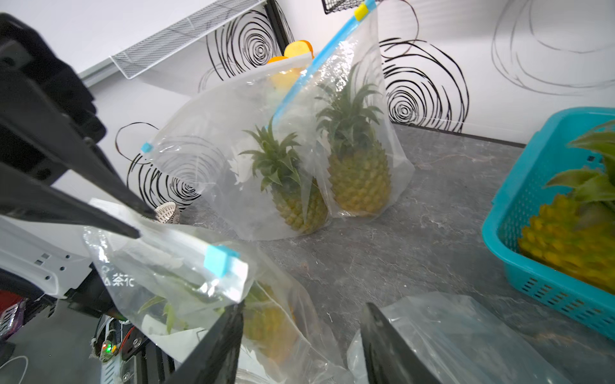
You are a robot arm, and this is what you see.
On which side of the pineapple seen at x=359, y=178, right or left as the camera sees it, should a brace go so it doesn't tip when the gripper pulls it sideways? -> Left
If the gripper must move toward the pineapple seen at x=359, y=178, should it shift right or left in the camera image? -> Right
